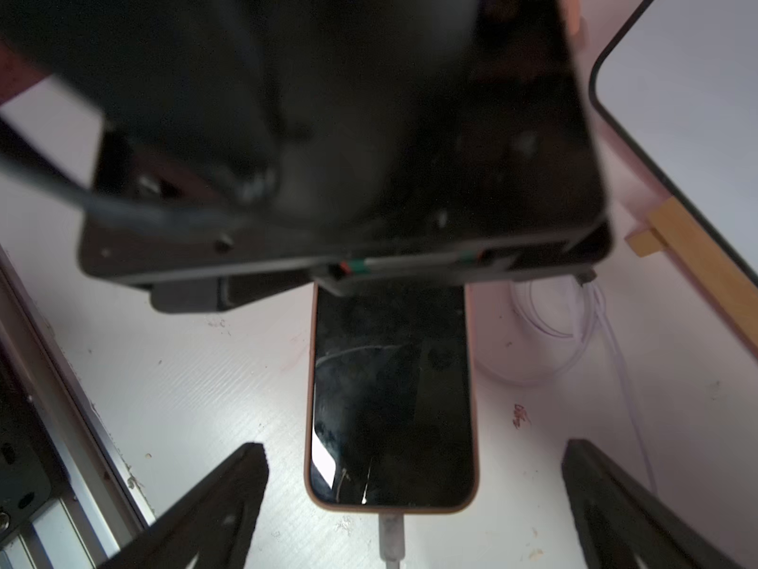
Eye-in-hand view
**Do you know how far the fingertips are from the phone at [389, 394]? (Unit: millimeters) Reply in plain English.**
45 mm, roughly.

